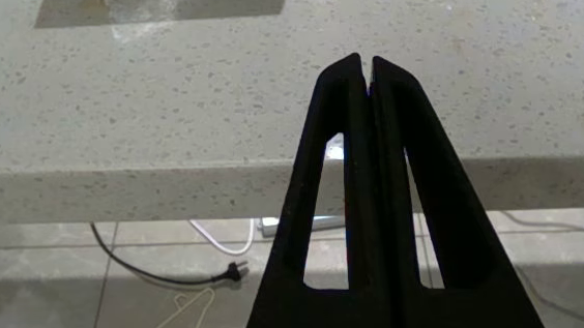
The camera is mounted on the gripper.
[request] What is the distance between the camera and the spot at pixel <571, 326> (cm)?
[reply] 119.7 cm
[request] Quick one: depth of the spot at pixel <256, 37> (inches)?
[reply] 15.3 in
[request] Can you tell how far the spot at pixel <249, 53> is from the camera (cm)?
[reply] 37.8 cm
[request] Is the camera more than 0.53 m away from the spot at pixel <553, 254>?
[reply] Yep
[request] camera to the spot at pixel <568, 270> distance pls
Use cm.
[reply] 126.8 cm
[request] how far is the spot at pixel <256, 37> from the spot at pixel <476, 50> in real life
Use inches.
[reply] 5.0 in
